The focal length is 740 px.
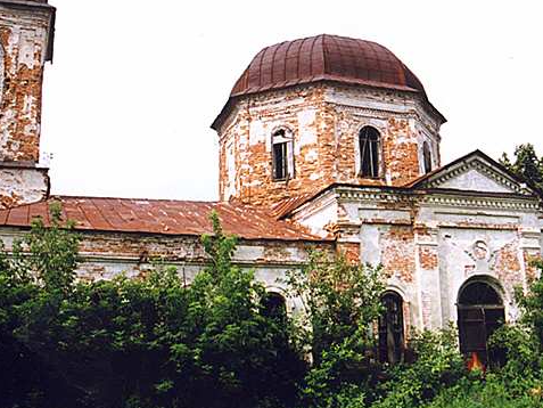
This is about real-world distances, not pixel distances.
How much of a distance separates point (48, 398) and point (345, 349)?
20.4ft

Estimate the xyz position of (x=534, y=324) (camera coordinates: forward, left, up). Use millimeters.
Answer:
(17369, -6145, -2808)

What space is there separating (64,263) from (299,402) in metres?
5.77

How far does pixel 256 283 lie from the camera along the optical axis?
54.7 ft

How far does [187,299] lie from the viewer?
15.2m

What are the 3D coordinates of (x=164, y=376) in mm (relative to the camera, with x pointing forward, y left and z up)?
(14806, 2158, -3479)

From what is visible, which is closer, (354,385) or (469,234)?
(354,385)

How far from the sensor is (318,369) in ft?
52.2

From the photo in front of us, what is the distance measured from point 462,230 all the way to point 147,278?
8547mm

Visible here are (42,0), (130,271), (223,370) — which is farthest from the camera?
(42,0)

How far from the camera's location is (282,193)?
74.4 feet

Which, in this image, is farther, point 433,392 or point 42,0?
point 42,0

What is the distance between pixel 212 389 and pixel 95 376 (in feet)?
7.76

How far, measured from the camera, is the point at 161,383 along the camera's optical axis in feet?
48.1

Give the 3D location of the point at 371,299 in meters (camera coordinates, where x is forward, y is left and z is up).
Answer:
(16.89, -2.29, -2.17)

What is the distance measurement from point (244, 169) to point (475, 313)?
8.33 meters

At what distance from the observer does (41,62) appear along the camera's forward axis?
67.9ft

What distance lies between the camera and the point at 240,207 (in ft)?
73.9

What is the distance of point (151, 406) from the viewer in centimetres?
1463

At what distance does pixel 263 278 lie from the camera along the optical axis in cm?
1841

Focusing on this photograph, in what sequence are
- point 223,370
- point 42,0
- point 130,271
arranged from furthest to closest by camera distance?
point 42,0, point 130,271, point 223,370

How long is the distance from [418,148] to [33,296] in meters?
13.3
